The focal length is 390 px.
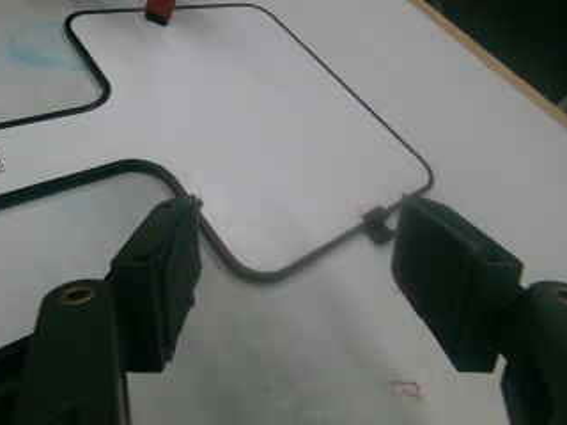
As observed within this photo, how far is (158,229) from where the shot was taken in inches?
3.23

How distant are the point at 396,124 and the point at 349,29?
127mm

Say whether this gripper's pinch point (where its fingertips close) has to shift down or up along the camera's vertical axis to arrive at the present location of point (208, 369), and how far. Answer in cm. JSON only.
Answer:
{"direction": "down", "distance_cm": 5.0}

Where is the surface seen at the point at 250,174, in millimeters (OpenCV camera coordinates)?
(-17, -19, 197)

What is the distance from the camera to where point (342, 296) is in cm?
17.7

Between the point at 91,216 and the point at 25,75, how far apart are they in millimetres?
94

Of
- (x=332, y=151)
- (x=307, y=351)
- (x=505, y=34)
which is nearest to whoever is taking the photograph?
(x=307, y=351)

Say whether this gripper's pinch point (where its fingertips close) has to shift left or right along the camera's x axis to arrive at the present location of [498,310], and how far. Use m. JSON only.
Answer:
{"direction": "right", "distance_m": 0.038}

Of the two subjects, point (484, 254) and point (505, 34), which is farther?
point (505, 34)

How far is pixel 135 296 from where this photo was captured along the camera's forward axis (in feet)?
0.229

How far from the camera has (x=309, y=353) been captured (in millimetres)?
156

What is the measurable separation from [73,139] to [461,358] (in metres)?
0.173

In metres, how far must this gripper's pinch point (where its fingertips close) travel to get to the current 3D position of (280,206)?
0.080

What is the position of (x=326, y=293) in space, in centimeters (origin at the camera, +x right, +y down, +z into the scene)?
(1.9, 3.6, 17.5)

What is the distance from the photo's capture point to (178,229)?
0.084 metres

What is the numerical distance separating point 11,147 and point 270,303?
0.421 ft

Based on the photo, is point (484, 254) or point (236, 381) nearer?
point (484, 254)

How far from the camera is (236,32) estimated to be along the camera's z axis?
0.899ft

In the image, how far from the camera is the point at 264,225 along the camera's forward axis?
0.594ft

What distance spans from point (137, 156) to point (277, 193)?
0.229 ft

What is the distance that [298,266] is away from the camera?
6.89 inches

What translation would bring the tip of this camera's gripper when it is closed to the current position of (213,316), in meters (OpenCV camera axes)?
(-0.031, 0.034, 0.037)

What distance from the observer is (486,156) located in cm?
30.0

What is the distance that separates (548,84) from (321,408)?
1.720 metres

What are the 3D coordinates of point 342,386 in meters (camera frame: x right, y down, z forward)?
(0.023, 0.069, 0.152)

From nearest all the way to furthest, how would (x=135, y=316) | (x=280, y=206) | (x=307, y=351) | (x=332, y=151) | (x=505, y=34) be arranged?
(x=135, y=316)
(x=307, y=351)
(x=280, y=206)
(x=332, y=151)
(x=505, y=34)

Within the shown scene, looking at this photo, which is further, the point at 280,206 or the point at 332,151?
the point at 332,151
